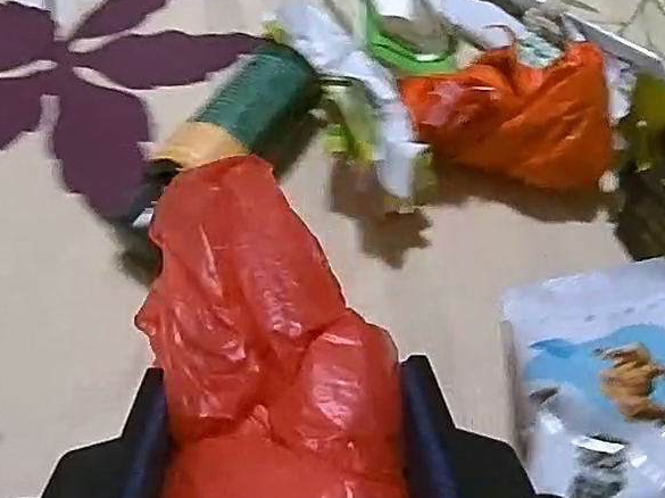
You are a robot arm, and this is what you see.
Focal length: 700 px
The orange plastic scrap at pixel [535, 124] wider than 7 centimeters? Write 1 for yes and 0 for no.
0
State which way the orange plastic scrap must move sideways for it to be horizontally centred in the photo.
Left.
